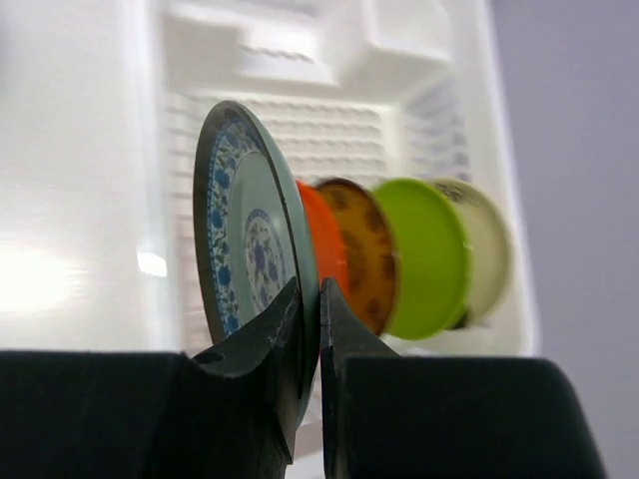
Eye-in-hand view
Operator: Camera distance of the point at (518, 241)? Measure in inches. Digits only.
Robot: 14
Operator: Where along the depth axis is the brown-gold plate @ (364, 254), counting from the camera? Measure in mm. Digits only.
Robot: 318
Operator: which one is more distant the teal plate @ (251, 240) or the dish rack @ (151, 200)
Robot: dish rack
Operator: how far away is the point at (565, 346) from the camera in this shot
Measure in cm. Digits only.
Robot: 43
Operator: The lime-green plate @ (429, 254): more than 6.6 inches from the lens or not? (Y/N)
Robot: Y
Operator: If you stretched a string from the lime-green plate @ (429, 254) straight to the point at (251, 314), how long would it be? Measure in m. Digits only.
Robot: 0.20
